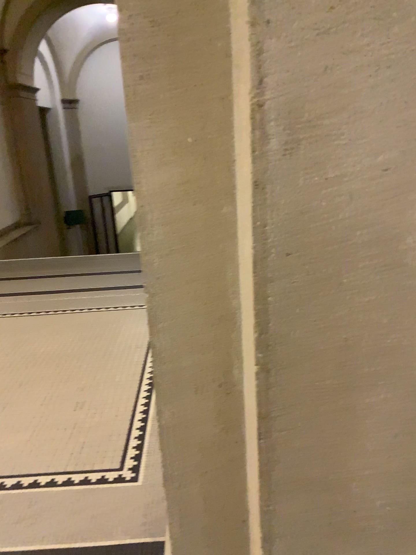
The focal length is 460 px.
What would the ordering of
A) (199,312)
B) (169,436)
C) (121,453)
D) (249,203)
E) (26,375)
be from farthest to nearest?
(26,375), (121,453), (169,436), (199,312), (249,203)

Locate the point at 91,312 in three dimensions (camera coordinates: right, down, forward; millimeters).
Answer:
(-1090, 383, 4312)

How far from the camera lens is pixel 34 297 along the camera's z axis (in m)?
4.80

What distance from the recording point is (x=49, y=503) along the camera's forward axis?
205 cm

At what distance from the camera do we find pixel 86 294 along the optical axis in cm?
475

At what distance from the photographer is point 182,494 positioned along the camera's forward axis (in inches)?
39.8

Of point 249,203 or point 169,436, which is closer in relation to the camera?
point 249,203

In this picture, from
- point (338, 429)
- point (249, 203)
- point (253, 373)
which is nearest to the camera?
point (249, 203)

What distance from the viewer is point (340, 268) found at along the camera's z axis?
2.23ft

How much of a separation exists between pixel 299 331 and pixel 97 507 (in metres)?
1.72

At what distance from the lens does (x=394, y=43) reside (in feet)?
1.94

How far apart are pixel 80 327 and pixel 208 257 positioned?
336 cm

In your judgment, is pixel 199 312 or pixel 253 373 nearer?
pixel 253 373

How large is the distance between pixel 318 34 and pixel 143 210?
1.31 feet

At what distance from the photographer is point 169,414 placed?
0.95 meters

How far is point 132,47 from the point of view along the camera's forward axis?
750 mm

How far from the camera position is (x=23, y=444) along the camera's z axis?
2463mm

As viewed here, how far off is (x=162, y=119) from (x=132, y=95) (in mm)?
63

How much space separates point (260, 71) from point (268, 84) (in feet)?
0.07

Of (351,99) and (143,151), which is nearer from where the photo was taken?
(351,99)

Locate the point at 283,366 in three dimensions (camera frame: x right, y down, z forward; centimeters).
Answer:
(12, 15, 73)

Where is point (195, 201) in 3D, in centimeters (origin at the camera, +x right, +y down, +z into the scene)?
(-2, -13, 82)

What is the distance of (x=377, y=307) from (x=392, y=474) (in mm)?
318
